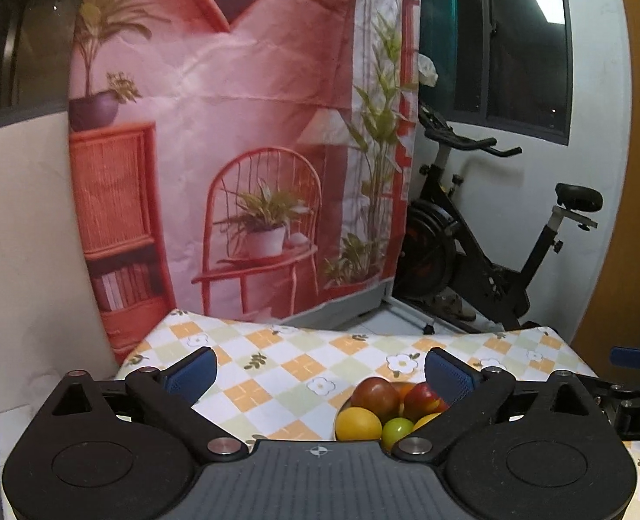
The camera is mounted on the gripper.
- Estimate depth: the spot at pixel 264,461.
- I'd say 2.1 inches.
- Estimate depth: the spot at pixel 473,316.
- I'd say 59.6 inches.
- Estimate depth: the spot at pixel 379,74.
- I'd say 40.9 inches.
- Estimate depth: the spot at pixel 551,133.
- I'd say 45.7 inches.
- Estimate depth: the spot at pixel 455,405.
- I'd say 2.9 inches.
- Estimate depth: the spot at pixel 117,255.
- I'd say 26.6 inches.
